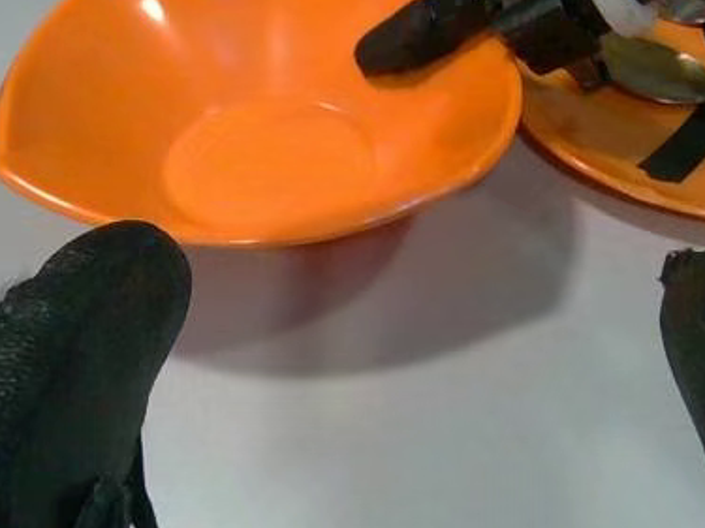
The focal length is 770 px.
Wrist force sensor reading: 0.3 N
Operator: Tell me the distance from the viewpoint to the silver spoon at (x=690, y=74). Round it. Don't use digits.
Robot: Thirty-four centimetres.
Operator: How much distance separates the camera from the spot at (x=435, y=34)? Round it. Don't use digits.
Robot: Thirty centimetres.
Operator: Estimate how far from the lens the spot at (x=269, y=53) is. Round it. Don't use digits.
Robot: Thirty-six centimetres.
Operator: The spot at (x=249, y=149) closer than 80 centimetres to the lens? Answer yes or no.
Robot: Yes.
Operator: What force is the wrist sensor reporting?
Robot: The wrist force sensor reports 0.3 N.
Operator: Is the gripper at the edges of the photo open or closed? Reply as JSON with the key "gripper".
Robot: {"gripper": "open"}
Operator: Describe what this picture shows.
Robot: An orange bowl and part of an orange plate with a spoon sit on a pale surface, with dark gripper fingers in the foreground and another dark gripper-like tip reaching over the bowl.
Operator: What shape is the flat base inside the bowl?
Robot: The base inside the bowl is round.
